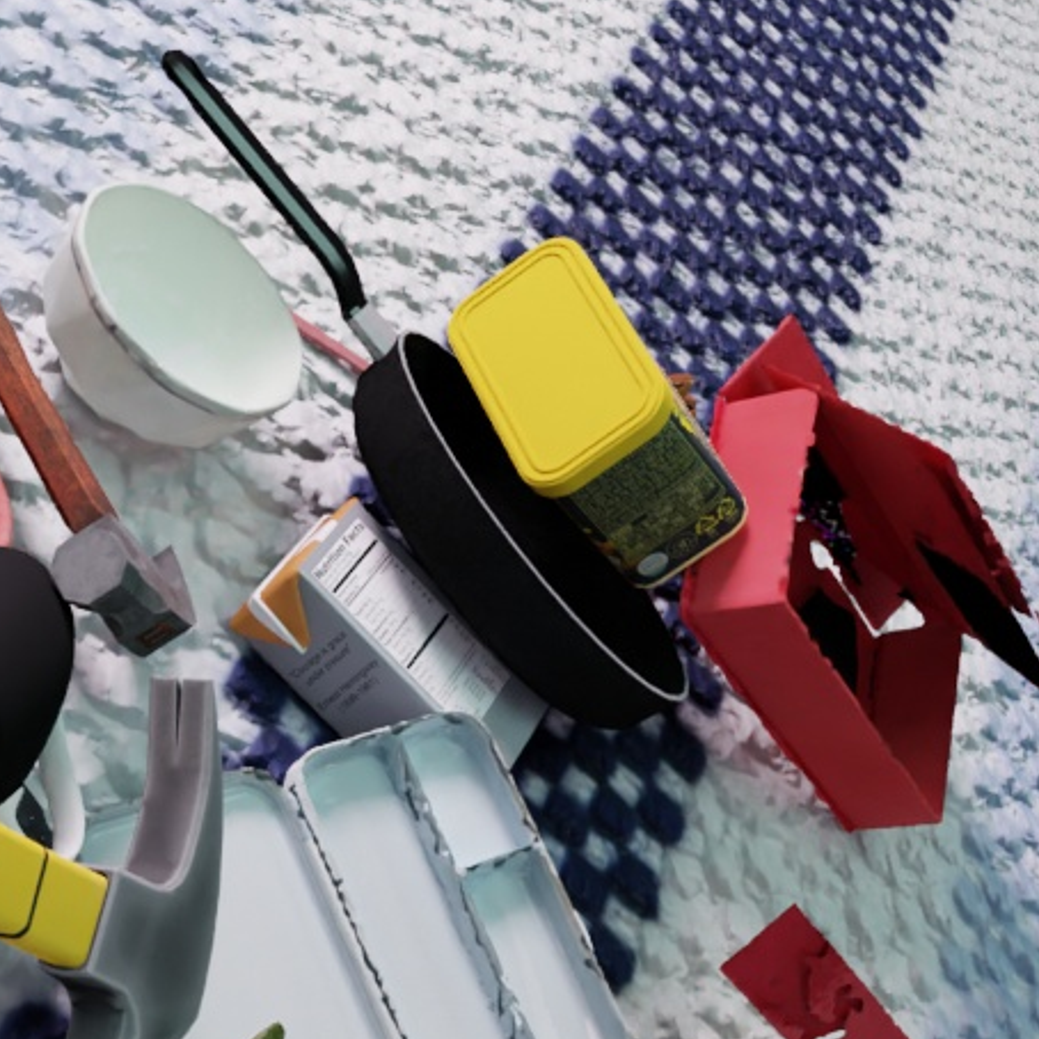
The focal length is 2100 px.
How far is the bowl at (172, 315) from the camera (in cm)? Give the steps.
Edge pixels: (166, 190), (166, 446)
True size ≈ 10.7 cm
Apparent size = 446 - 190 = 256 px
Distance from the camera = focal length * true size / apparent size = 2100 * 10.7 / 256 = 87.8 cm
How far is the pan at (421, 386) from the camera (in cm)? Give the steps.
Edge pixels: (160, 60), (682, 698)
True size ≈ 36.1 cm
Apparent size = sqrt((682 - 160)^2 + (698 - 60)^2) = 824 px
Distance from the camera = focal length * true size / apparent size = 2100 * 36.1 / 824 = 92.0 cm
